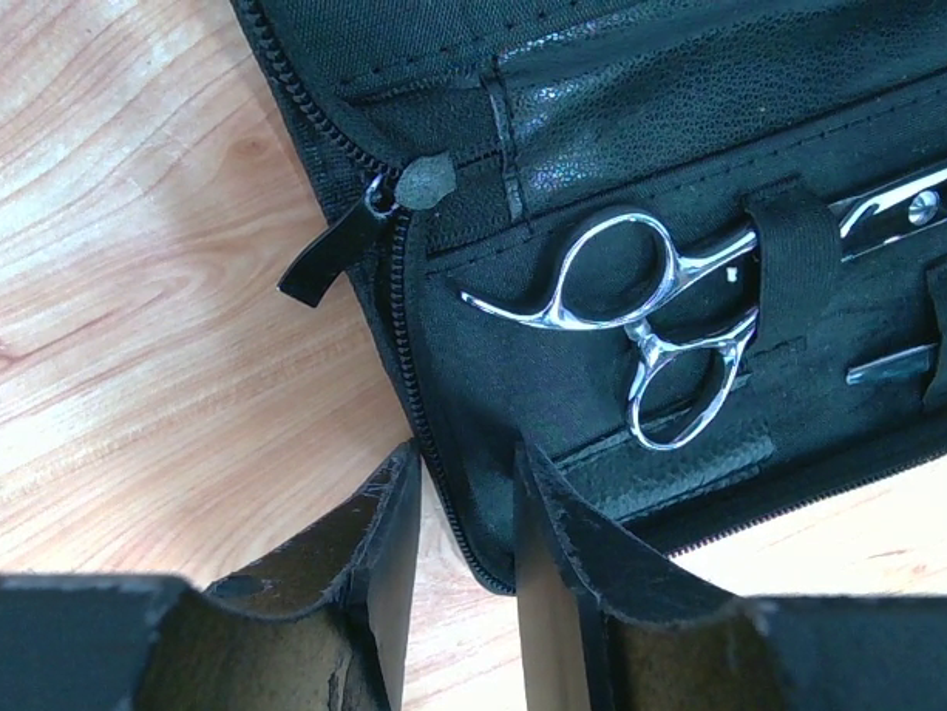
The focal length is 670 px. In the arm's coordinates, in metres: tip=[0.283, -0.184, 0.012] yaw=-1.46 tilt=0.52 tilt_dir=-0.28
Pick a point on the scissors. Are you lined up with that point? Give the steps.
Scissors: at (885, 215)
Where the gripper would land: (466, 455)
Gap right in the picture ≈ 0.092 m
Gap up in the picture ≈ 0.052 m
Picture right, in the arm's axes = (cos(yaw), sin(yaw)) = (cos(-1.46), sin(-1.46)) = (0.111, -0.994)
Picture up, in the arm's axes = (-sin(yaw), cos(yaw)) = (0.994, 0.111)
Move = gap right * picture right + gap up * picture up = 0.092 * (0.111, -0.994) + 0.052 * (0.994, 0.111) = (0.062, -0.086) m
Target = tip + move = (0.283, -0.184) + (0.062, -0.086) = (0.345, -0.270) m
Distance to move = sqrt(0.062^2 + (-0.086)^2) = 0.106 m
Lined up (within 0.02 m)? 0.106 >= 0.02, so no
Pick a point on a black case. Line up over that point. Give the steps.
Black case: at (689, 108)
Where the gripper would land: (466, 455)
Gap right in the picture ≈ 0.042 m
Gap up in the picture ≈ 0.073 m
Picture right, in the arm's axes = (cos(yaw), sin(yaw)) = (cos(-1.46), sin(-1.46)) = (0.111, -0.994)
Picture up, in the arm's axes = (-sin(yaw), cos(yaw)) = (0.994, 0.111)
Move = gap right * picture right + gap up * picture up = 0.042 * (0.111, -0.994) + 0.073 * (0.994, 0.111) = (0.077, -0.034) m
Target = tip + move = (0.283, -0.184) + (0.077, -0.034) = (0.360, -0.218) m
Distance to move = sqrt(0.077^2 + (-0.034)^2) = 0.084 m
Already lined up (within 0.02 m)? 0.084 >= 0.02, so no
